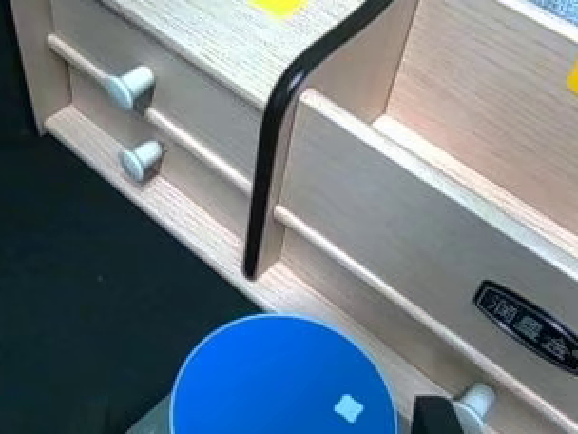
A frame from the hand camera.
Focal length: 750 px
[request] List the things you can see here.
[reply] Wooden drawers, pale knobs, black curved trim, dark label plate, round blue object, yellow patches
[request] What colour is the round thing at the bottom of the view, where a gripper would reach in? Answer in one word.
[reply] Blue
[request] Between point (189, 383) and the point located at (284, 421), what's the distance? Reply in plain English.
[reply] ~0.024 m
[request] What's the distance from my viewpoint to the point located at (284, 421)? Reply in plain English.
[reply] It's roughly 0.176 m from the lens.
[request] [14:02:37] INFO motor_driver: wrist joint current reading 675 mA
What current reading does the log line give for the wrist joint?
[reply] 675 mA
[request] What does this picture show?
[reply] A round blue object with a small pale mark sits in front of a light wood-grain desk organizer with drawers and knobs, beside a dark surface.
